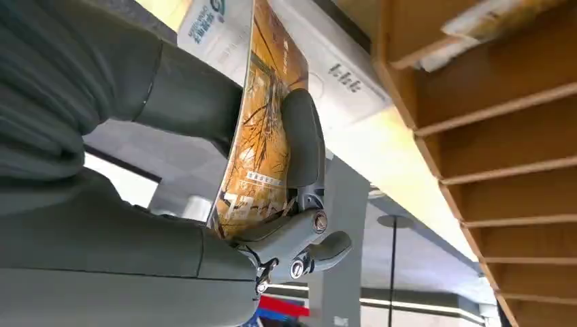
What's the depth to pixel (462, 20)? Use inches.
3.5 in.
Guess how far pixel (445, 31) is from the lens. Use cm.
Estimated at 9.4 cm.
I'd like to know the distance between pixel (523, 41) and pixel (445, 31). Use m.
0.034 m
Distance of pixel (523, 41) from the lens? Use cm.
10.3 cm, roughly.
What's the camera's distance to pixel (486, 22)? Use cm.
I'd estimate 9.2 cm.
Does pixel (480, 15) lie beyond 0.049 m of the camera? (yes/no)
Yes.
